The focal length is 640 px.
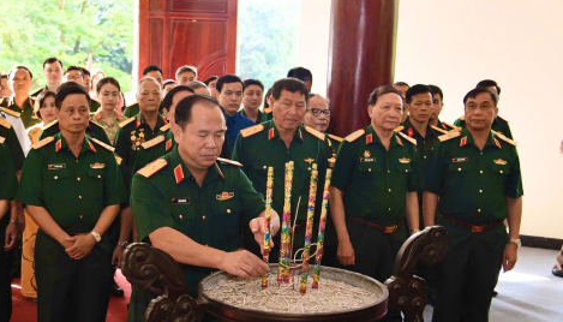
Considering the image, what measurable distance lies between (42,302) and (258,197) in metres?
1.32

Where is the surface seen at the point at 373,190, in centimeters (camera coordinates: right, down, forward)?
(51, 16, 360)

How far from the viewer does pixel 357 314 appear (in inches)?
67.0

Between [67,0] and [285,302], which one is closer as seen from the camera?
[285,302]

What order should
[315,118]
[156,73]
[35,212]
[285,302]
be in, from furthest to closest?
[156,73]
[315,118]
[35,212]
[285,302]

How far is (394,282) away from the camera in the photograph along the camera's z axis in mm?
1968

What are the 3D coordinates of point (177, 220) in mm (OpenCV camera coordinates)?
(-366, 208, 2207)

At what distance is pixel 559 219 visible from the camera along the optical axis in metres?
7.49

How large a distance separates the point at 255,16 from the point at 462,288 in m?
10.4

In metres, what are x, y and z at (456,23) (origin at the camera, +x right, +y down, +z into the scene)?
(2.05, -1.61, 7.67)

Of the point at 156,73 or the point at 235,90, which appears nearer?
the point at 235,90

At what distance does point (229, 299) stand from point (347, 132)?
9.77 feet

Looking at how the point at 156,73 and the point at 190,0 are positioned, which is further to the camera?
the point at 190,0

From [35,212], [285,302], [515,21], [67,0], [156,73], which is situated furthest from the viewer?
[67,0]

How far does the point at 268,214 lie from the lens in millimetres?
1972

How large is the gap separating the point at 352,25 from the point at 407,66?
3496 millimetres

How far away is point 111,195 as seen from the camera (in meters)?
3.08

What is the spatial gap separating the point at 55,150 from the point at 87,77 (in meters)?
3.51

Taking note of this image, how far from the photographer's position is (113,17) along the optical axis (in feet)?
50.4

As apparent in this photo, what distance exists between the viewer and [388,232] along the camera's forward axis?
144 inches

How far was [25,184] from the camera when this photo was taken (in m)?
2.95

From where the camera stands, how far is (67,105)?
3.05m

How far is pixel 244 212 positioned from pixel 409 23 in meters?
6.08
